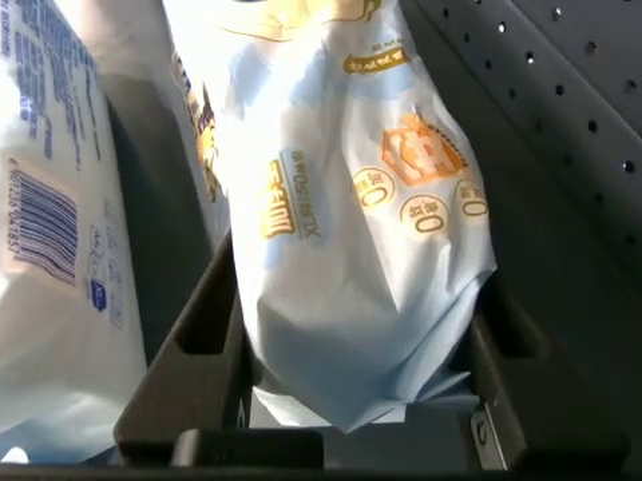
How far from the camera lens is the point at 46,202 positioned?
0.116 meters

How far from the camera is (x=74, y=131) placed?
0.147 metres

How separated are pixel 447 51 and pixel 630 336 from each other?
0.202m

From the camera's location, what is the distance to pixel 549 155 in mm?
244

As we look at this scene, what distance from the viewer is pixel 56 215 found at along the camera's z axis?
119 mm

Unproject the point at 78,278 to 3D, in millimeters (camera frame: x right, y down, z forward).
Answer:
(-69, 11, 121)

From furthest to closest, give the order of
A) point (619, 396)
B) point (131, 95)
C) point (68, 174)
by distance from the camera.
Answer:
point (131, 95), point (619, 396), point (68, 174)

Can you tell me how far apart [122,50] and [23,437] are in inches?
9.55

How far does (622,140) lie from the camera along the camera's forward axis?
7.98 inches

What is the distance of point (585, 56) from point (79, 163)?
22.6 centimetres

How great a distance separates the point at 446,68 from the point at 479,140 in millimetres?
62

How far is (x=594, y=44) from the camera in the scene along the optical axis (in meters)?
0.208

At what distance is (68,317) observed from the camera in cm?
11.3

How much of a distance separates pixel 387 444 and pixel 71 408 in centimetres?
11.8

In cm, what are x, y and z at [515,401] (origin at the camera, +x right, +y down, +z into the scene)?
(3.4, 2.8, 7.6)

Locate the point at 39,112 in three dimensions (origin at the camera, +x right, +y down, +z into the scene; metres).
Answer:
(-0.085, -0.039, 0.129)

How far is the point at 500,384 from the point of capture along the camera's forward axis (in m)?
0.079

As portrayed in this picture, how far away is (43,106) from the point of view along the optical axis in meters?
0.133

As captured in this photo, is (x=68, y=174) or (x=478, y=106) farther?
(x=478, y=106)

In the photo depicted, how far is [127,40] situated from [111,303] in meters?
0.218

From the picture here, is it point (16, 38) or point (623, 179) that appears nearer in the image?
point (16, 38)

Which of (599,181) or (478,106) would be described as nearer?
(599,181)

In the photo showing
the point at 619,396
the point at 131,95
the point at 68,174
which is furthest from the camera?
the point at 131,95
